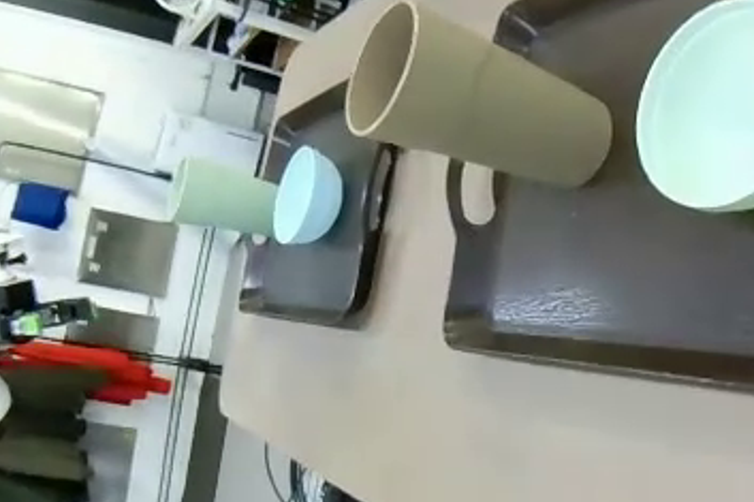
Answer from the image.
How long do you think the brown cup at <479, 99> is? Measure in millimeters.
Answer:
171
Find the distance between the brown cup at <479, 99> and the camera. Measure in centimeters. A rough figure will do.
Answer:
43
